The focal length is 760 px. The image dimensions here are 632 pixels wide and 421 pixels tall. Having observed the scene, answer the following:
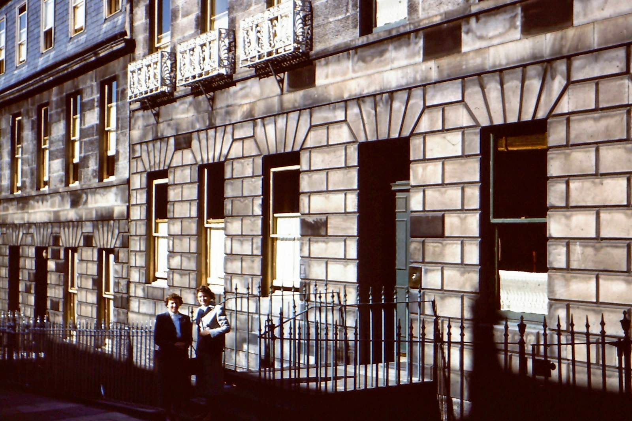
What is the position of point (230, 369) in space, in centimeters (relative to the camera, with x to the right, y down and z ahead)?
(-123, 230, 1098)

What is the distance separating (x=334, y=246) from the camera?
1129 cm

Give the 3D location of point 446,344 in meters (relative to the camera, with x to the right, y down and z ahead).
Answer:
(1.64, 1.69, 9.55)

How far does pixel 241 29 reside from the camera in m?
13.1

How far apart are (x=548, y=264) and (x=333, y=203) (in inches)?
147

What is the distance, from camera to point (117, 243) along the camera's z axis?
1731cm

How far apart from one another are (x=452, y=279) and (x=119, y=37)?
10870 millimetres

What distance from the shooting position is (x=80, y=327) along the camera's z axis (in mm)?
14562

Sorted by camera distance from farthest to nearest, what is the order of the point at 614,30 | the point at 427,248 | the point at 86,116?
the point at 86,116, the point at 427,248, the point at 614,30

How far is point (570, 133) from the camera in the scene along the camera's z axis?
8289 millimetres

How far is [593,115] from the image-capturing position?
808cm

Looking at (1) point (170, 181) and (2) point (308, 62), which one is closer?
(2) point (308, 62)

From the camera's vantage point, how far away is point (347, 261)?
11.1 meters

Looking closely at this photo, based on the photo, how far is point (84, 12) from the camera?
19.3 m

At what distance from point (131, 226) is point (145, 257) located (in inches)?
38.6

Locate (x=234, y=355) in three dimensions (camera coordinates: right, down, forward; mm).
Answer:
(-1471, 2606, 13664)

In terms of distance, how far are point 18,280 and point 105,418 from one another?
14.1 meters

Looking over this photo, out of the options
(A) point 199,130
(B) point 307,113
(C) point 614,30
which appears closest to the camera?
(C) point 614,30

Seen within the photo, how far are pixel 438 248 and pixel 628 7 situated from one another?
3597mm

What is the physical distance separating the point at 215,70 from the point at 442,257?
611 cm

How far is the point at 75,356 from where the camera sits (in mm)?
13484

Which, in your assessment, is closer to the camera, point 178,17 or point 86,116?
point 178,17

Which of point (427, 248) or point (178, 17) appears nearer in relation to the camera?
point (427, 248)
